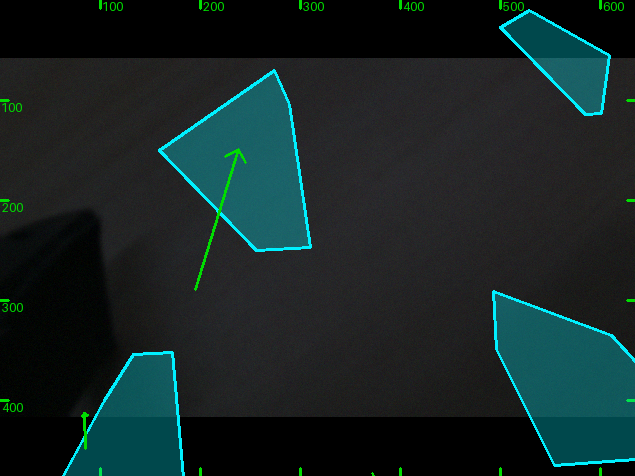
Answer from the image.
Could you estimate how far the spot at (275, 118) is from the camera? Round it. roughly 11 cm
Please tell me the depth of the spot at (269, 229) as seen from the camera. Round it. roughly 10 cm
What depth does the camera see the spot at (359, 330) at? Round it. roughly 10 cm
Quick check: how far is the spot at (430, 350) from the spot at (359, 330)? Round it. roughly 1 cm
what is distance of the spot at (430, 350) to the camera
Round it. roughly 10 cm
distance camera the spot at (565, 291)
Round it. roughly 10 cm
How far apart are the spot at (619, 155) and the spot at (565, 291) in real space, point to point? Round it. roughly 3 cm
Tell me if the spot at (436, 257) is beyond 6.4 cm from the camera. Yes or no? yes
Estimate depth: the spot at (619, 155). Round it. roughly 10 cm
